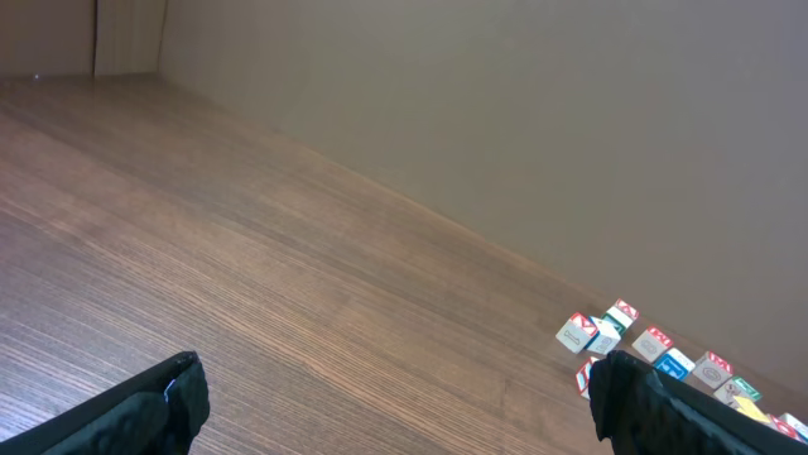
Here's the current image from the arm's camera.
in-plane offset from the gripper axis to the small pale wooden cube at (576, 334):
19.3 cm to the right, 23.8 cm down.
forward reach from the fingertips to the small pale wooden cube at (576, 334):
29.2 cm.
